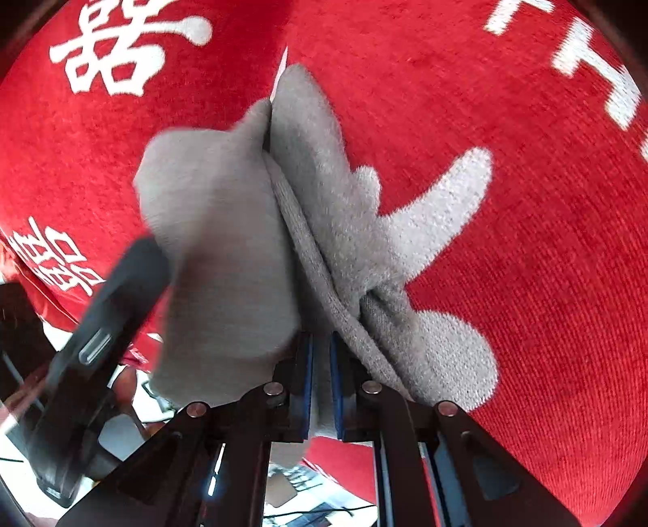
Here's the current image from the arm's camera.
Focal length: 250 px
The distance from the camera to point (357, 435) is 7.2 centimeters.
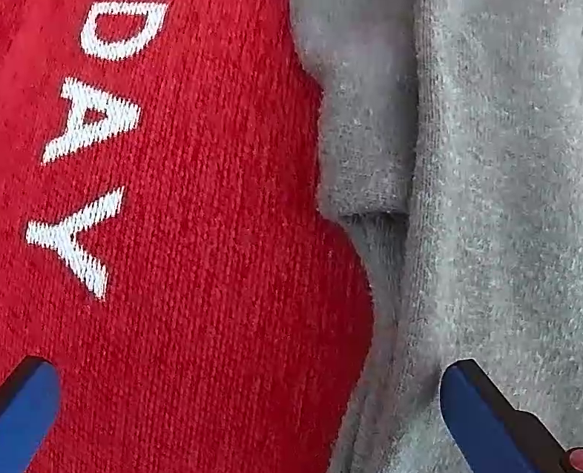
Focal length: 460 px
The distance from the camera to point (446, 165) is 12.2 centimeters.
